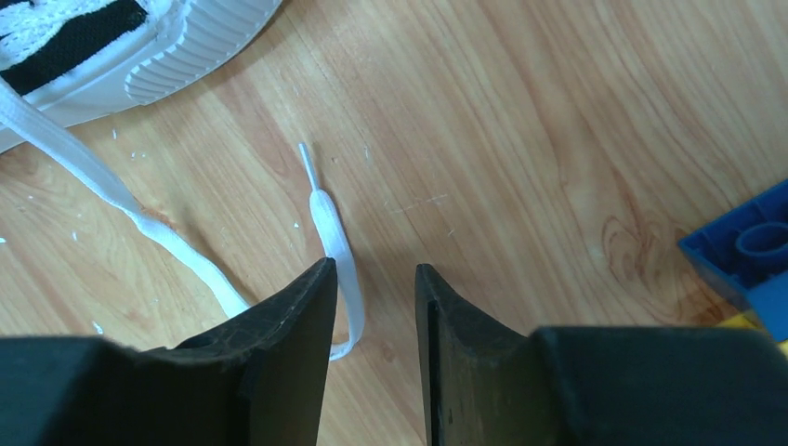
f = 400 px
> Suppose the blue block at (734, 250) gets bumped rightward in the photo. Does that move it toward the centre?
no
> If pixel rows were numbered from the bottom of the photo upward, which of the blue block at (734, 250) or the shoe at (99, 56) would sit on a lower-numbered row?
the blue block
> Of the blue block at (734, 250) or the shoe at (99, 56), which would a right-moving sweep hit last?
the blue block
> For a loop over y counting down from height-1 in top-left-origin pixel coordinates, which is reached first, the shoe at (99, 56) or the blue block at (734, 250)?
the blue block
